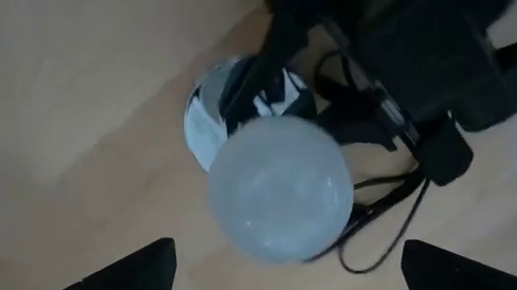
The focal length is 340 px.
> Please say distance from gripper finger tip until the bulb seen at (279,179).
It measures 1.2 inches.
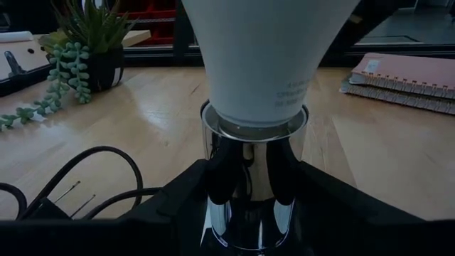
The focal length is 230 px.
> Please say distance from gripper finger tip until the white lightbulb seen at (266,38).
It measures 2.6 inches.
